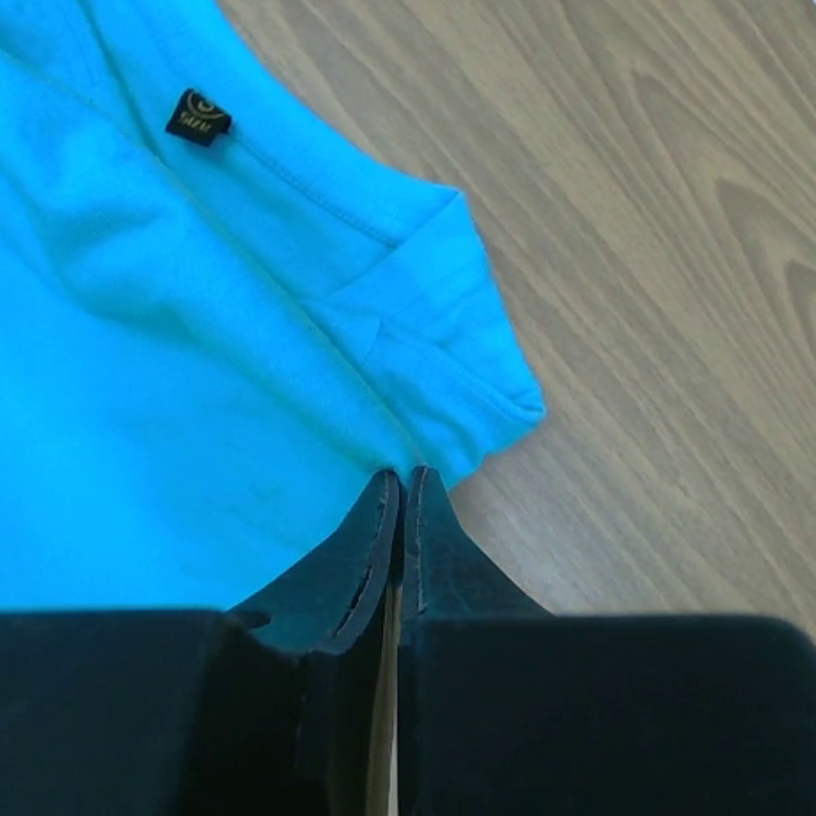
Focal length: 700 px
Prompt: how wide the small dark label at <199, 119> is, in centimetres?
Response: 1.5 cm

Prompt: I want to know how far the small dark label at <199, 119> is from the camera. Answer in centimetres.
Response: 21.2 cm

Prompt: How far from the small dark label at <199, 119> is the t-shirt at <151, 346>, in centimetres?
Response: 7.3 cm

